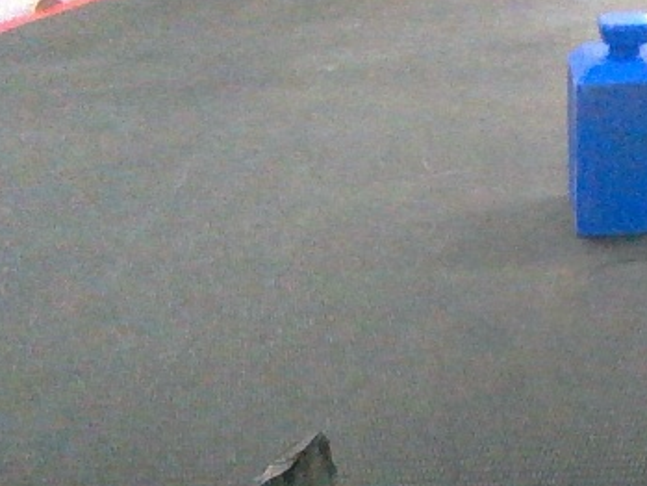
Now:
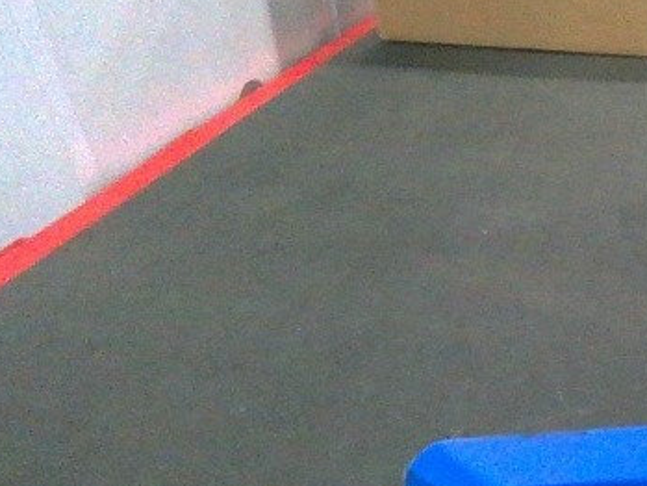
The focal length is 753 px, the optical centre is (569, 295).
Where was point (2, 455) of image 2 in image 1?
out of view
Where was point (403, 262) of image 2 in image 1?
[231, 96]
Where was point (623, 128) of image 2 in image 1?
[481, 5]
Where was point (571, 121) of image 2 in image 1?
[425, 3]
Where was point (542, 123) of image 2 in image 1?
[392, 6]
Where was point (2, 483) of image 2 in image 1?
out of view
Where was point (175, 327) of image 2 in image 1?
out of view
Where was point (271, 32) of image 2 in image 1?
out of view
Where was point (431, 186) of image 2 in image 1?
[266, 48]
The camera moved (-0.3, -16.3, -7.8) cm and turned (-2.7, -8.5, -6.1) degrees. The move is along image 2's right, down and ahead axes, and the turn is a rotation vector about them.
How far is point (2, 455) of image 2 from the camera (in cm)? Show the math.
Match in image 1: out of view, so can't triangulate
Estimated depth: about 45.1 cm
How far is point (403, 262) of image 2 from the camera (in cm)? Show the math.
Match in image 1: (231, 96)
Lens distortion: small
Without the rotation = (231, 96) rotated by (2.7, 8.5, 6.1) degrees = (377, 41)
Disparity in y = 41 - 262 = -221 px
Pixels from centre = 41 - 295 = -254 px
Depth = (focal length * move down - pixels from centre * move ahead) / disparity = (753 * (-16.3) - (-254) * (-7.8)) / (-221) = (-12273.9 - 1981.2) / (-221) = -14255.1 / (-221) = 64.5 cm
